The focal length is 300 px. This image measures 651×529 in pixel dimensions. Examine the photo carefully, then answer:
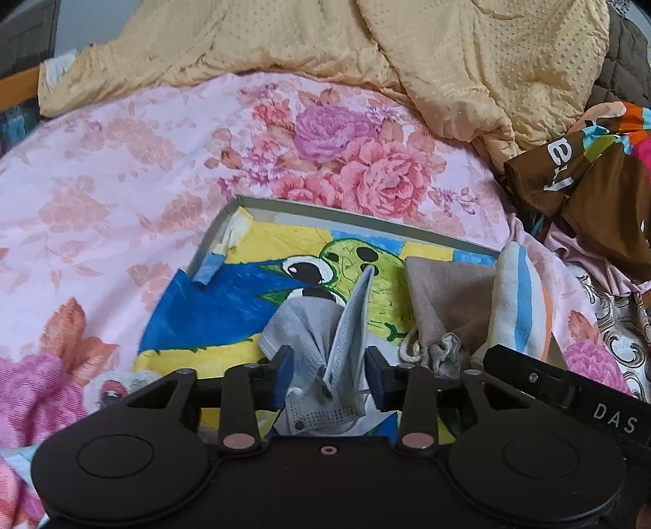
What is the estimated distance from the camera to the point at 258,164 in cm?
37.1

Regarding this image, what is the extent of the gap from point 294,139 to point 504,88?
49.2 cm

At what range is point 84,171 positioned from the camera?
0.214 meters

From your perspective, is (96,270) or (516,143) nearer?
(96,270)

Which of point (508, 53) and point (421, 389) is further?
point (508, 53)

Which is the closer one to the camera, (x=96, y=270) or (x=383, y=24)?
(x=96, y=270)

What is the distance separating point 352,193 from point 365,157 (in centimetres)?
7.1

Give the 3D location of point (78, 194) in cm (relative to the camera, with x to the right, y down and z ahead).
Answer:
(-22.9, -8.0, 20.0)

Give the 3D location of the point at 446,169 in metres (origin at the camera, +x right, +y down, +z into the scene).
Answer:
(0.189, -0.181, 0.445)

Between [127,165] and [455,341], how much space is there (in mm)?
358

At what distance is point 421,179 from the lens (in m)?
0.425

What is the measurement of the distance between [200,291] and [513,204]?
0.513m

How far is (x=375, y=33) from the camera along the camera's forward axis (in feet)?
1.482

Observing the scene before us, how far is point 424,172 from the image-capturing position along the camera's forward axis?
43.1 centimetres

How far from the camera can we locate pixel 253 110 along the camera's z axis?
38.0cm

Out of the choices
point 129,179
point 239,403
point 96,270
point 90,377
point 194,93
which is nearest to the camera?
point 239,403

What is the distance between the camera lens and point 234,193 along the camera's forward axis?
329 millimetres

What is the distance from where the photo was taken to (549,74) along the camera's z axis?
38.4 cm

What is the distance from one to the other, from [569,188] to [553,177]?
4.1cm

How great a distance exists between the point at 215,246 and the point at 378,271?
164 millimetres

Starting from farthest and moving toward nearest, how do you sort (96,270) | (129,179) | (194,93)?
(194,93) → (129,179) → (96,270)

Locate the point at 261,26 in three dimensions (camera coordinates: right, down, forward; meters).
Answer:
(-0.128, -0.477, 0.411)

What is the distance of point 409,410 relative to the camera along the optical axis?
0.073m
